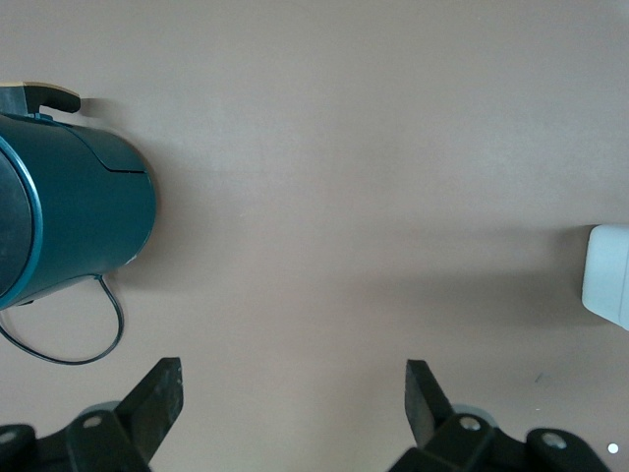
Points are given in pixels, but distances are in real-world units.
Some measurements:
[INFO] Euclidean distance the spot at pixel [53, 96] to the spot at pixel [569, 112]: 0.76 m.
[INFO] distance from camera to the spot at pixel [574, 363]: 0.64 m.
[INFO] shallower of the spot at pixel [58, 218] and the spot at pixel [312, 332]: The spot at pixel [58, 218].
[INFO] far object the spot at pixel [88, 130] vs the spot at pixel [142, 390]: The spot at pixel [88, 130].
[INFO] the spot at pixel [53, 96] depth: 0.52 m.
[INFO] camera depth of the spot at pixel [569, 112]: 0.58 m.
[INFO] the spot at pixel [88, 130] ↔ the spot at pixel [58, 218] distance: 0.21 m.
